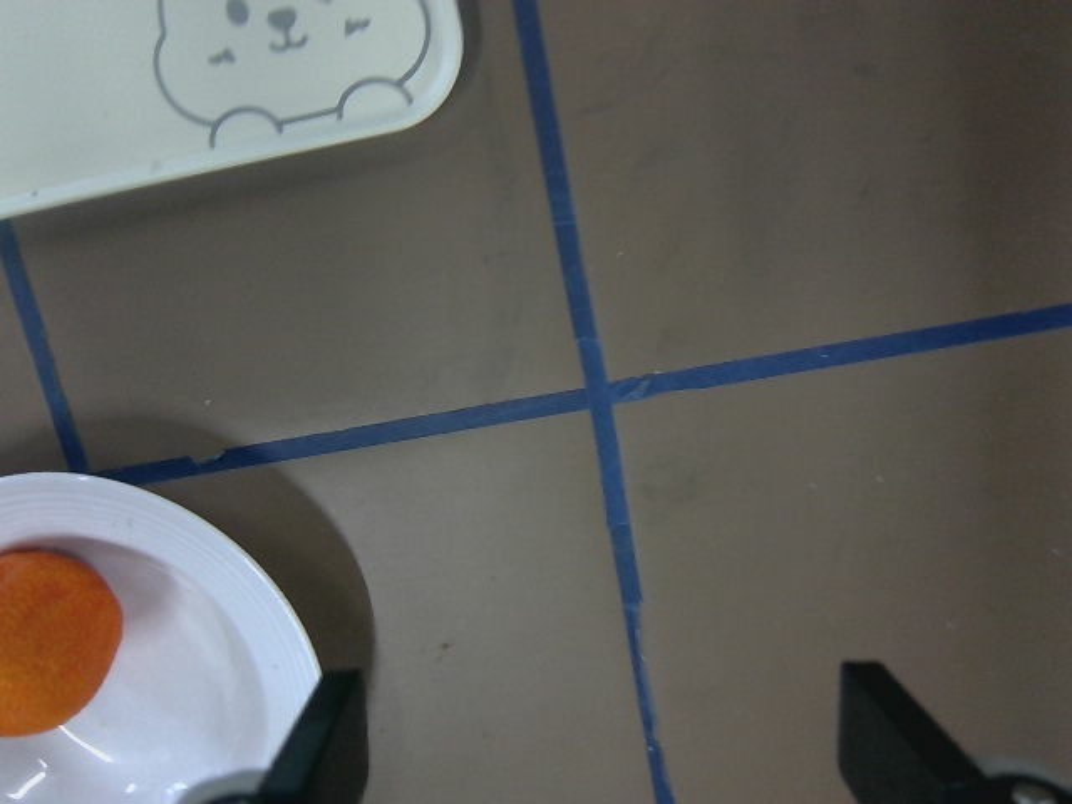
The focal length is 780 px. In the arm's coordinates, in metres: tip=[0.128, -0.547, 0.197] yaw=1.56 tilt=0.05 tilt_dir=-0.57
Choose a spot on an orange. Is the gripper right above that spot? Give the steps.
Orange: pixel (61, 615)
Where the gripper would land: (578, 461)
Offset right in the image ≈ -0.220 m
Offset up in the image ≈ -0.052 m
Image right, in the arm's axes = (cos(yaw), sin(yaw)) = (cos(1.56), sin(1.56)) = (0.011, 1.000)
Image up, in the arm's axes = (-sin(yaw), cos(yaw)) = (-1.000, 0.011)
Move = offset right × image right + offset up × image up = -0.220 × (0.011, 1.000) + (-0.052) × (-1.000, 0.011) = (0.050, -0.221) m
New position = tip + move = (0.128, -0.547) + (0.050, -0.221) = (0.178, -0.768) m
Length of the move = √(0.050² + (-0.221)²) = 0.227 m
Lined up (within 0.02 m)? 0.227 ≥ 0.02, so no
